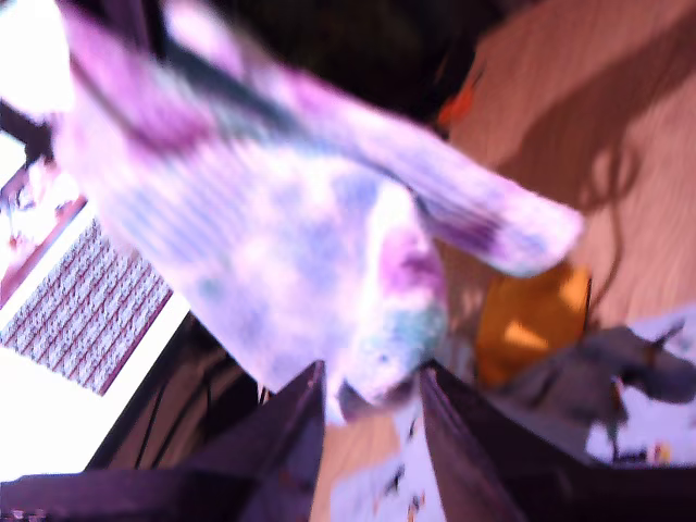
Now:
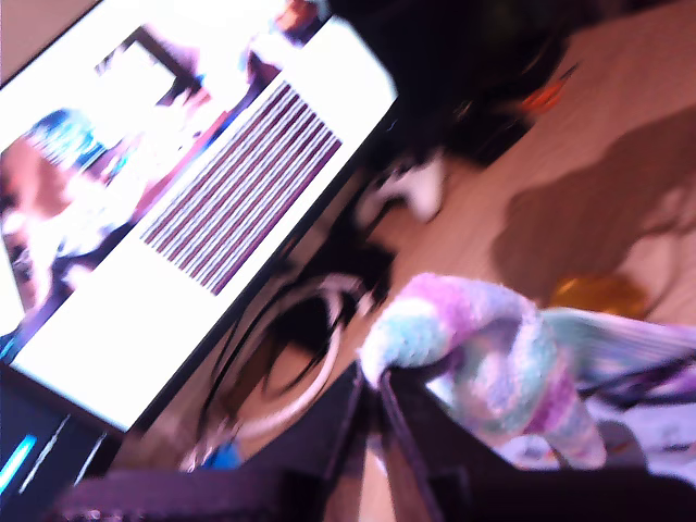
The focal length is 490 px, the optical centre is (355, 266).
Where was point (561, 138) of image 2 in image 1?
[479, 139]
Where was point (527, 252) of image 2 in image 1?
[458, 264]
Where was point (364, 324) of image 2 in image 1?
hidden
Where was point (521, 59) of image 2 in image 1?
[428, 73]
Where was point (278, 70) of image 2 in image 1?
hidden
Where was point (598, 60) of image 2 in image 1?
[505, 56]
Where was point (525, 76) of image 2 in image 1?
[435, 89]
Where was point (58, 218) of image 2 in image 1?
out of view
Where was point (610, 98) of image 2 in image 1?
[522, 86]
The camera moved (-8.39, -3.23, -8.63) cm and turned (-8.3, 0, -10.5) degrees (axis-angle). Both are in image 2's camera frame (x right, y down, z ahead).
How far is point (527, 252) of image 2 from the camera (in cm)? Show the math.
In image 1: (458, 264)
Lens distortion: small
Corrected for the turn = (458, 264) rotated by (8.3, 0, 10.5) degrees = (464, 212)
Parallax in x = 464 - 527 = -63 px
Pixels from centre = 464 - 355 = 109 px
Depth = (focal length · move right - pixels from centre · move ahead) / parallax = (490 · (-8.39) - 109 · (-8.63)) / (-63) = (-4111.1 - (-940.67)) / (-63) = -3170.43 / (-63) = 50.3 cm
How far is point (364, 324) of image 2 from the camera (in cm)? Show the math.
In image 1: hidden, so can't triangulate
Depth by eye ≈ 59.7 cm
